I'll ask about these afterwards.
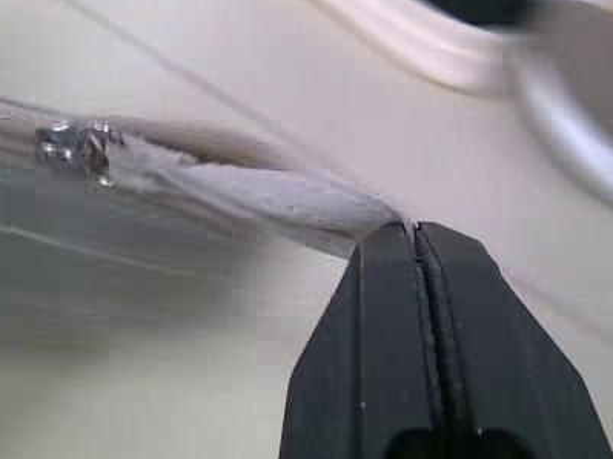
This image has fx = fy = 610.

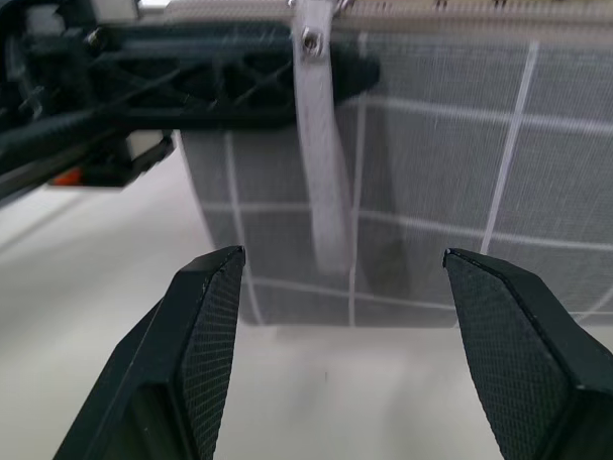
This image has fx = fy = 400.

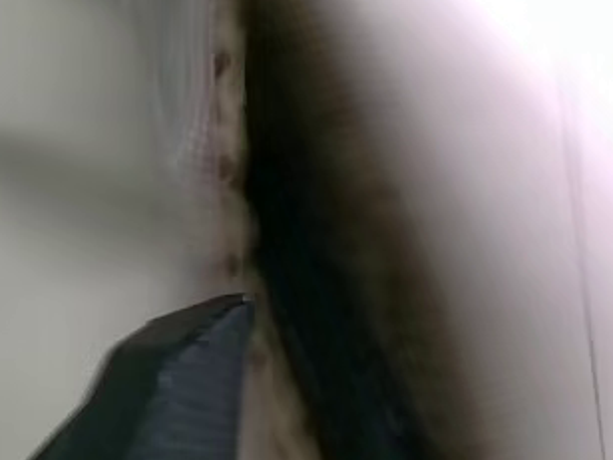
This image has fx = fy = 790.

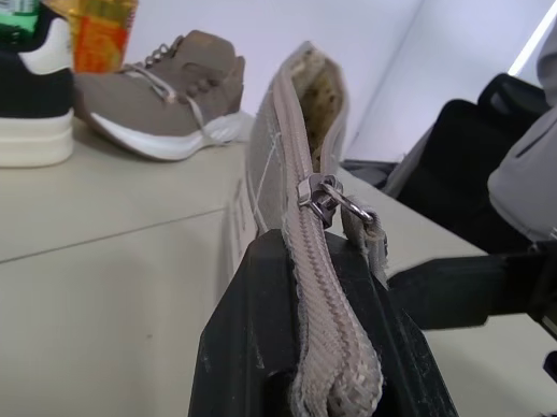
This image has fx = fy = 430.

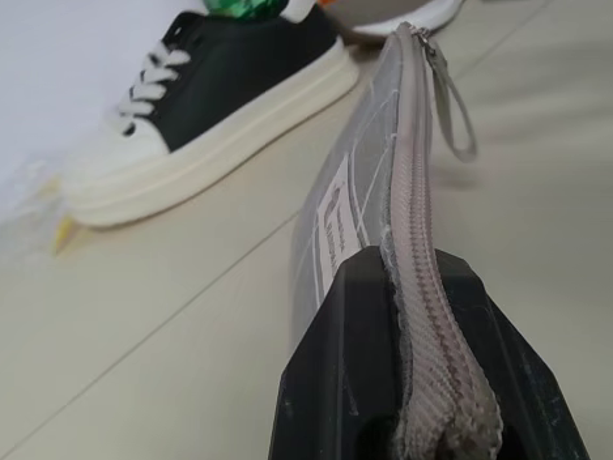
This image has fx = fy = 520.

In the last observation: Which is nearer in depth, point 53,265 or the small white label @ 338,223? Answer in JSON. {"result": "small white label @ 338,223"}
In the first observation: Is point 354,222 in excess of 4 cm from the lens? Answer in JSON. {"result": true}
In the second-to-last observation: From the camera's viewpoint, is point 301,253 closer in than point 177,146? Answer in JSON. {"result": true}
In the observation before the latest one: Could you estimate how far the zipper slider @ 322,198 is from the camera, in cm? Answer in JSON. {"result_cm": 7.9}
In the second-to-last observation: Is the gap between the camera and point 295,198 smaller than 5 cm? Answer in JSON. {"result": false}
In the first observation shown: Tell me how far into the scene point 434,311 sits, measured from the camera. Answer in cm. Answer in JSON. {"result_cm": 7.1}
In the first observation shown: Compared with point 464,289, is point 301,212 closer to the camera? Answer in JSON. {"result": false}
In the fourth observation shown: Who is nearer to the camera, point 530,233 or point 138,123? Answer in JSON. {"result": "point 138,123"}
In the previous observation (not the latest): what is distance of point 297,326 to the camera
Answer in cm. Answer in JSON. {"result_cm": 6.3}
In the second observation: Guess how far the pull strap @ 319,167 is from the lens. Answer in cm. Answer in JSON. {"result_cm": 10.4}
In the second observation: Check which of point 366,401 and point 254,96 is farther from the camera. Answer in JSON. {"result": "point 366,401"}
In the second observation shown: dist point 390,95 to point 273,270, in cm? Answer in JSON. {"result_cm": 7.9}
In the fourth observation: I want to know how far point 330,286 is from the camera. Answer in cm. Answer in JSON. {"result_cm": 6.4}
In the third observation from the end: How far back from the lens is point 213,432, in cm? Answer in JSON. {"result_cm": 8.3}
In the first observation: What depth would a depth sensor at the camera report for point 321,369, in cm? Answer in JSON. {"result_cm": 6.6}
